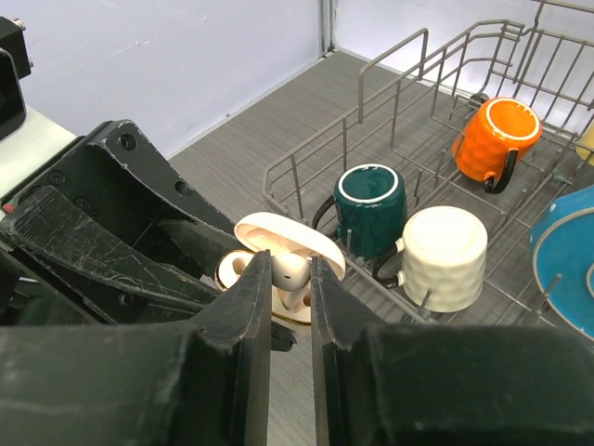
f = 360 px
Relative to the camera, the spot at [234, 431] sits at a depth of 0.065 m.
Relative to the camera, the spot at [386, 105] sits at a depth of 0.695 m.
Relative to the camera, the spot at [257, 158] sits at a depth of 0.639 m.
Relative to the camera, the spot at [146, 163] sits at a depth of 0.168 m.
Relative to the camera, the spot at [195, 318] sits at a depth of 0.082 m.
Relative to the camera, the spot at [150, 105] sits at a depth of 0.660 m.
